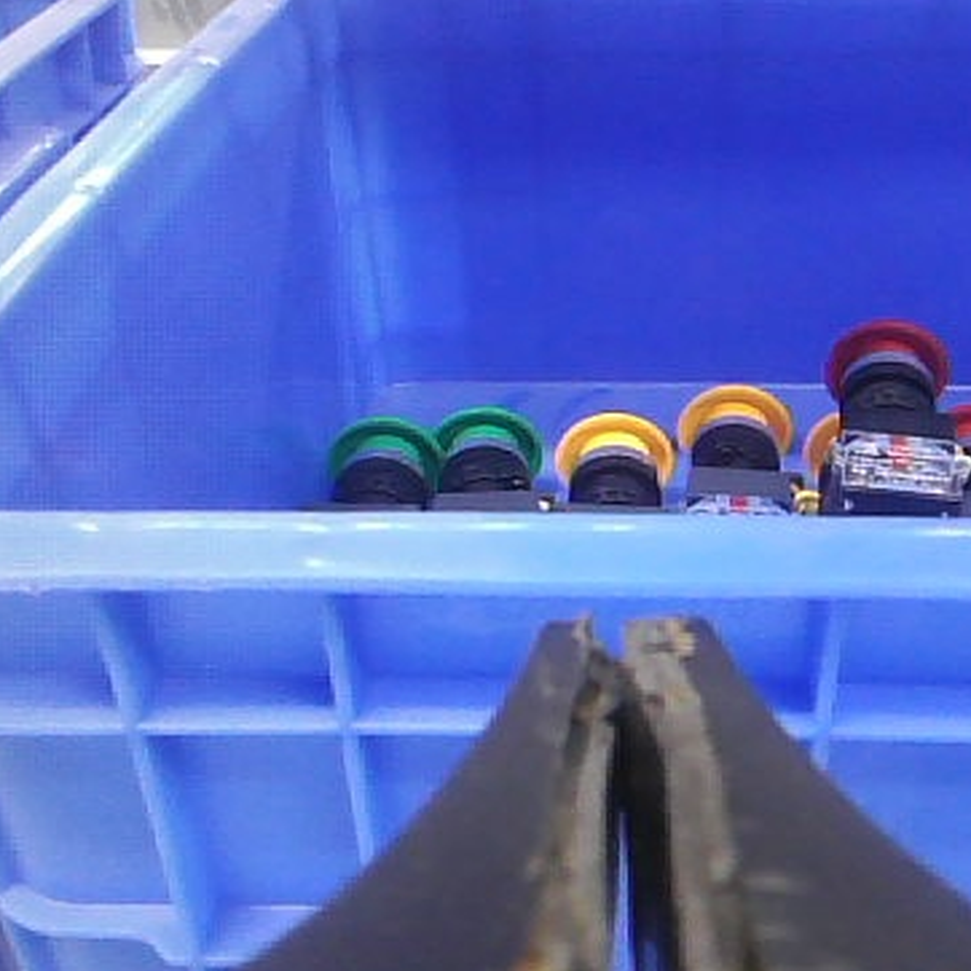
The blue crate at (76, 527) lies roughly 9.0 centimeters from the fingertips.
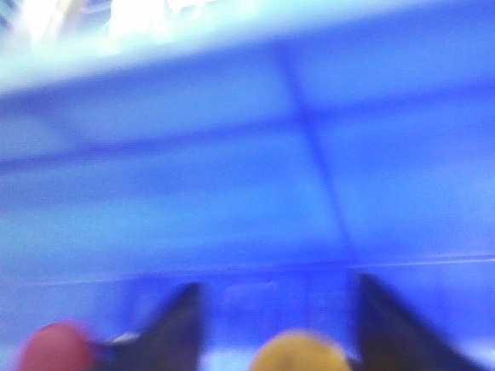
The red button at (50, 362) lies roughly 9.6 centimeters from the fingertips.
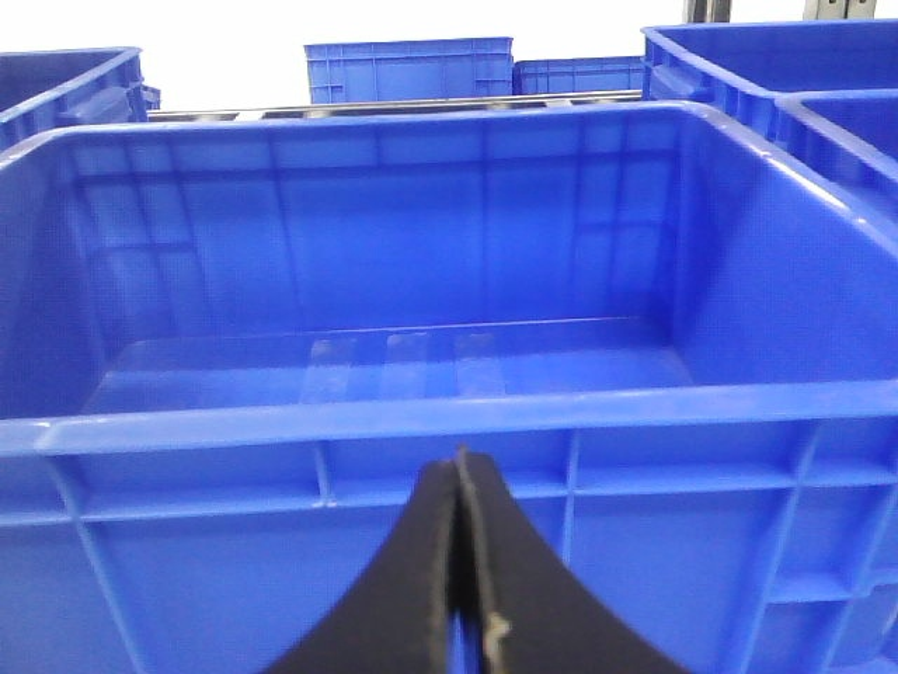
The box at (421, 414) lies roughly 6.0 centimeters from the fingertips.
